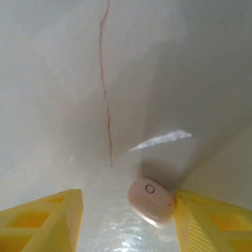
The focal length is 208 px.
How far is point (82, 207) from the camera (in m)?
0.093
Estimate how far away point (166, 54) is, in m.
0.064
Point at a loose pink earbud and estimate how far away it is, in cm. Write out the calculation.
Position in the image: (151, 200)
Endpoints: (129, 186), (171, 215)
Size in the image = √((171 - 129)² + (215 - 186)²) = 51 px
Real size ≈ 2.1 cm
Distance from the camera = focal length · real size / size in the image = 208 · 2.1 / 51 = 8.6 cm
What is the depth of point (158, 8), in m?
0.058
